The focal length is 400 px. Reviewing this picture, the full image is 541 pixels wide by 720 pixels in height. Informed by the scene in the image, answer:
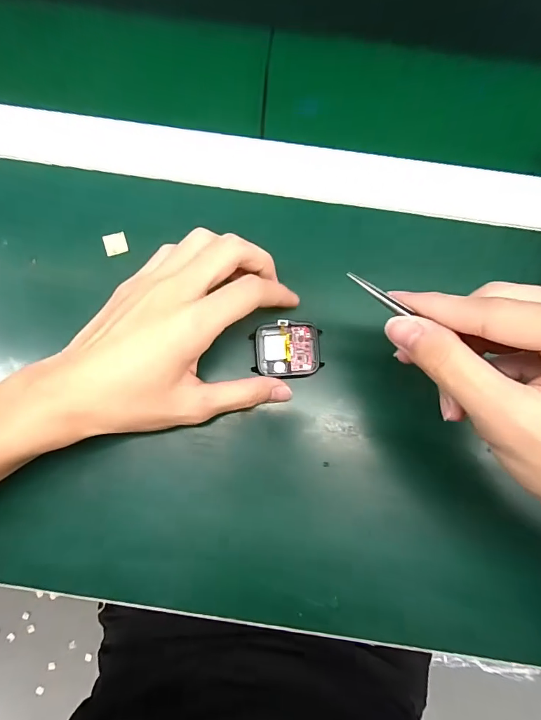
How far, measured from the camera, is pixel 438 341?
194mm

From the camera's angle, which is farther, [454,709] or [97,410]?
[454,709]

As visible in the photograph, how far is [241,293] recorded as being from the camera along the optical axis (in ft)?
0.78

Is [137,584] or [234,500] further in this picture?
[234,500]

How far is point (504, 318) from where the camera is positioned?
0.18 meters

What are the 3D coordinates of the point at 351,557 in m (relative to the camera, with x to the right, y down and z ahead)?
(0.064, 0.161, 0.317)

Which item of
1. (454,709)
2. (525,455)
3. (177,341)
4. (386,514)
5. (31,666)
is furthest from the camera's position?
(454,709)

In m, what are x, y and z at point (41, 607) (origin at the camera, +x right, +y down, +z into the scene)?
(-0.562, 0.606, 0.900)

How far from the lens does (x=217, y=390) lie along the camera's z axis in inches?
9.75

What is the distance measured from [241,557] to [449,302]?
248 mm

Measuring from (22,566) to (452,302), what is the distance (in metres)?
0.30

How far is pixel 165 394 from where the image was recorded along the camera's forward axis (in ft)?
0.75

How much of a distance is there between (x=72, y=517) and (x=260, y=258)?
0.22 metres

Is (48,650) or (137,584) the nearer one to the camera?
(137,584)

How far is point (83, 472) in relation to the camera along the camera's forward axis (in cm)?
26.6

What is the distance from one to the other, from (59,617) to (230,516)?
911mm

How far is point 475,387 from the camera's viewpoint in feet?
0.60

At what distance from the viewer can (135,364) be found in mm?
220

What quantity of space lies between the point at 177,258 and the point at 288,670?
0.37 meters

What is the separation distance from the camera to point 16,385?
0.23 m

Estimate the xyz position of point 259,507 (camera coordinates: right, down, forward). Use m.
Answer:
(-0.010, 0.126, 0.332)

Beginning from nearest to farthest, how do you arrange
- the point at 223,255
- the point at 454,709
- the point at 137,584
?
the point at 223,255, the point at 137,584, the point at 454,709
